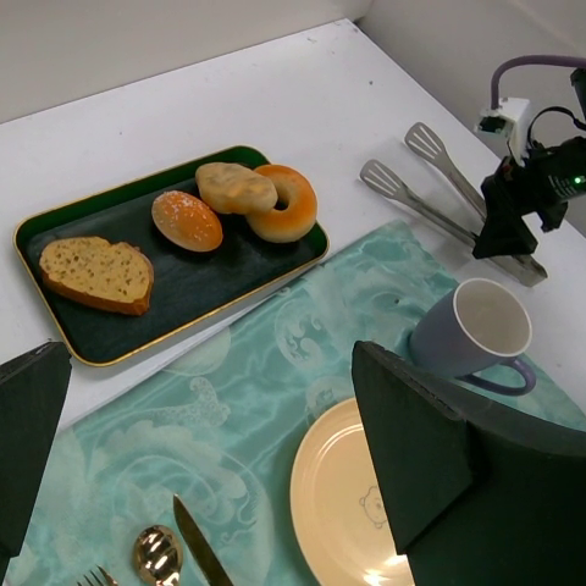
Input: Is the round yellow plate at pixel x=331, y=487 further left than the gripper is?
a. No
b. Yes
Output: a
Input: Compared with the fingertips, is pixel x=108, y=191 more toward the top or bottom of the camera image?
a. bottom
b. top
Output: b
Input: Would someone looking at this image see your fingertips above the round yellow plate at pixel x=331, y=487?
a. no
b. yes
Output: b
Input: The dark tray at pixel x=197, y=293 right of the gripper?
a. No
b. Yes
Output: a
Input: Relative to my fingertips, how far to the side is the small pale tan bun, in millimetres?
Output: right 17 mm
